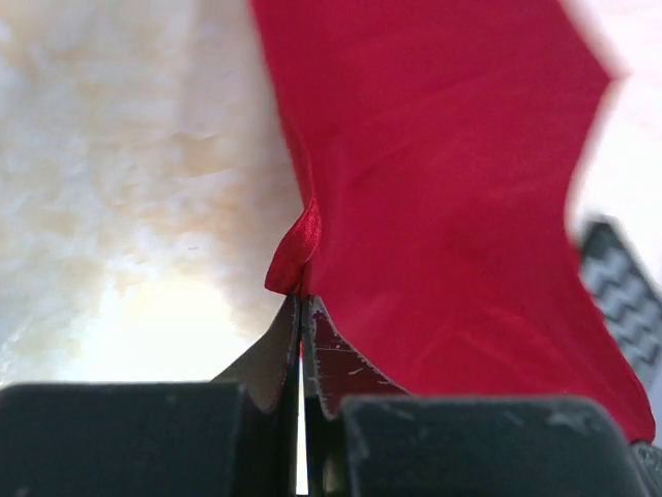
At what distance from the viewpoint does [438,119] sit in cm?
36.1

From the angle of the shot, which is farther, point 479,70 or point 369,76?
point 479,70

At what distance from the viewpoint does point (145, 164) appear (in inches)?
10.97

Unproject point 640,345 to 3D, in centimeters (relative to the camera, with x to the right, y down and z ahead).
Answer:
(44.8, 14.0, 67.1)

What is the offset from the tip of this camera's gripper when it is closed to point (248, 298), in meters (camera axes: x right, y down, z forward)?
(-0.053, 0.019, 0.188)

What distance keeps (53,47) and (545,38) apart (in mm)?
427

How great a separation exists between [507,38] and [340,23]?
176mm

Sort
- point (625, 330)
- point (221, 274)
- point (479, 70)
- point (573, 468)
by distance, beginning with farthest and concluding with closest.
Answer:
1. point (625, 330)
2. point (479, 70)
3. point (221, 274)
4. point (573, 468)

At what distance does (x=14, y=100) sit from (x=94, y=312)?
13.2 cm

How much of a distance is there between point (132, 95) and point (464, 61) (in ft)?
0.88

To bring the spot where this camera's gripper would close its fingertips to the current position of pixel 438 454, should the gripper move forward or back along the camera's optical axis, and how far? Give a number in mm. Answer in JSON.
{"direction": "back", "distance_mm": 118}

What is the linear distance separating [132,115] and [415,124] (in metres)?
0.20

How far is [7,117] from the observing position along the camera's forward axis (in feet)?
0.77

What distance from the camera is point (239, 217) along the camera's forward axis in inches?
12.62

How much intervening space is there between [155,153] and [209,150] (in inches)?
1.41

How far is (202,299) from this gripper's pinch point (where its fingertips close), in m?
0.19

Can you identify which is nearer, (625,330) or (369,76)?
(369,76)

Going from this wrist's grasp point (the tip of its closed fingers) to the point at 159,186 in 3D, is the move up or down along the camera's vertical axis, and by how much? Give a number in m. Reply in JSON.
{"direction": "up", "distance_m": 0.060}

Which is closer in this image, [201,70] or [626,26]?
[201,70]

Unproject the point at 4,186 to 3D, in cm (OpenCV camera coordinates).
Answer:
(-18.5, -3.5, 23.9)

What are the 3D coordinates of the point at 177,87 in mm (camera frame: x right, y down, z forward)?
(-99, -104, 281)

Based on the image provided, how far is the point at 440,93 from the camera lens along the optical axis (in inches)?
14.34

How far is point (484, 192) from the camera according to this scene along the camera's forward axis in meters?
0.38

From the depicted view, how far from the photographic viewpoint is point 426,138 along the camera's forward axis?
352mm

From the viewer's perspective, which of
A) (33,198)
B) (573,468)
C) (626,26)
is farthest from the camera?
(626,26)

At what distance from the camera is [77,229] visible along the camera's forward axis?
26.4 cm

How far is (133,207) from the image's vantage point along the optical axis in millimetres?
280
